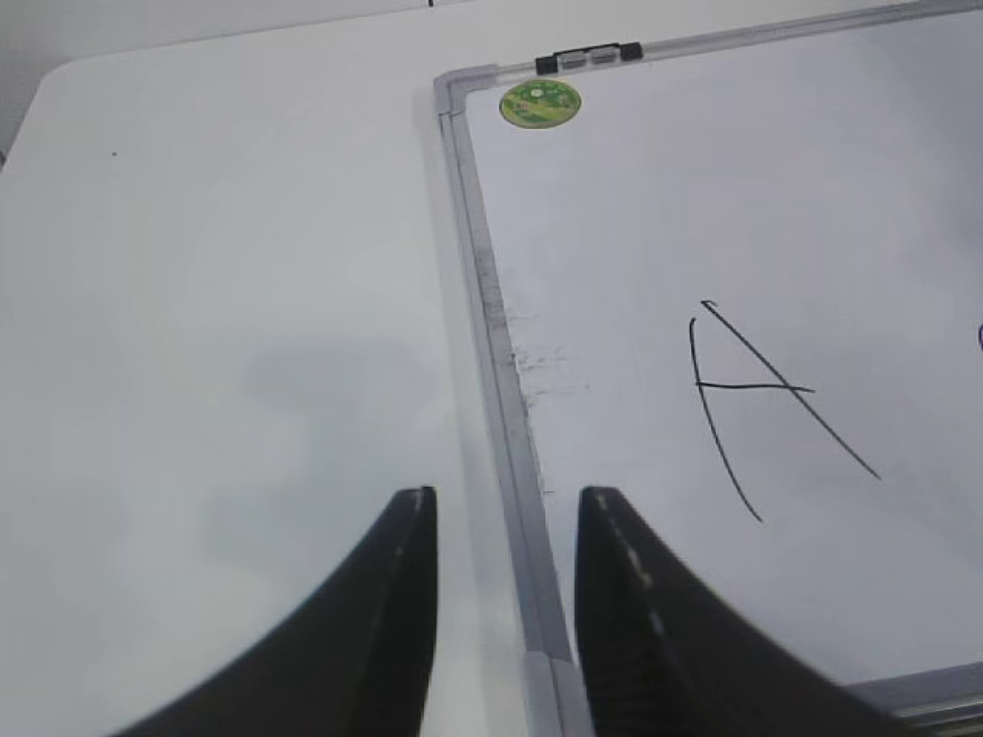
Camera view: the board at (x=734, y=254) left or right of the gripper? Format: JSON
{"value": "right"}

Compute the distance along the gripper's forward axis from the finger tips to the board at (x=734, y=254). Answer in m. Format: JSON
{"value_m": 0.316}

